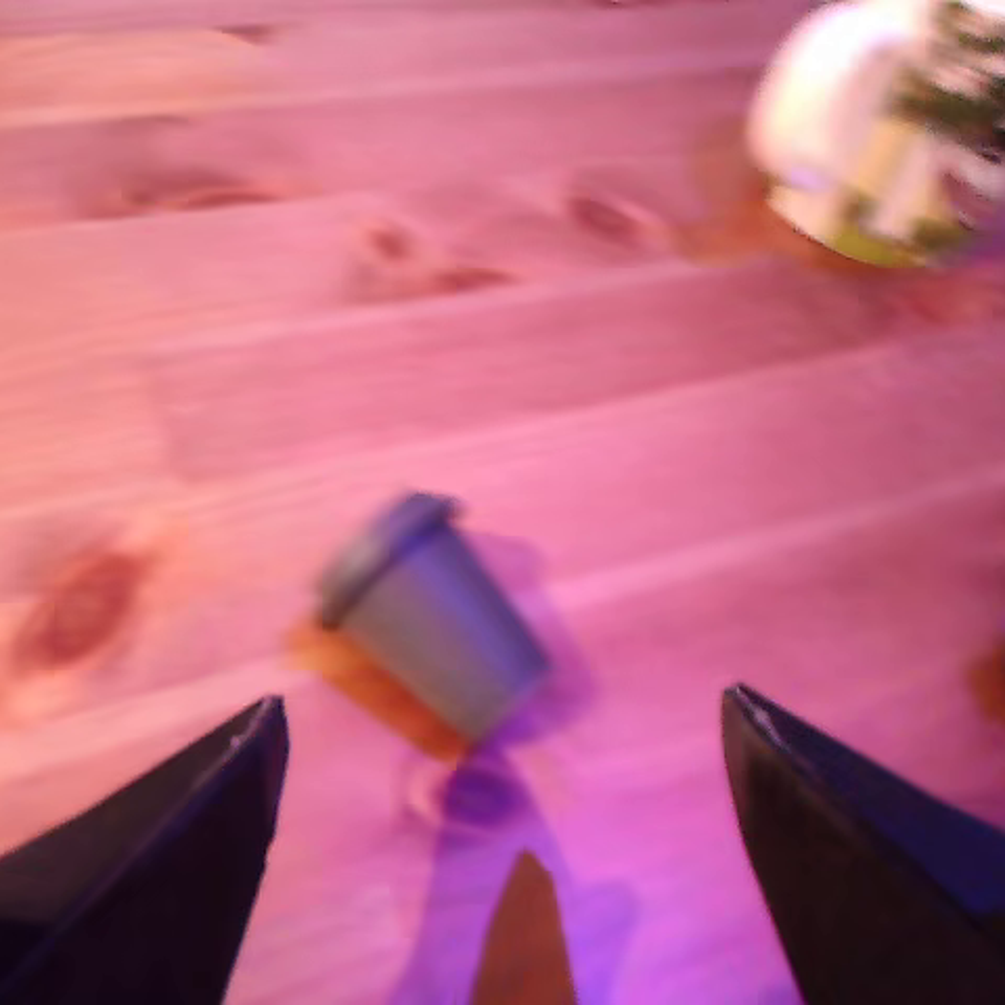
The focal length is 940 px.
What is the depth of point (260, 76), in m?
0.306
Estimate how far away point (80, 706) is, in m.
0.176
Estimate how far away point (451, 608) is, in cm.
17.0
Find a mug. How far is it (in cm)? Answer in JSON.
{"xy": [905, 114], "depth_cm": 25.5}
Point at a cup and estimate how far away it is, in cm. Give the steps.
Position in the image: (407, 591)
Endpoints: (361, 534), (525, 699)
Apparent size = sqrt((525 - 361)**2 + (699 - 534)**2) = 233 px
True size ~ 4.2 cm
Distance from the camera = focal length * true size / apparent size = 940 * 4.2 / 233 = 16.9 cm
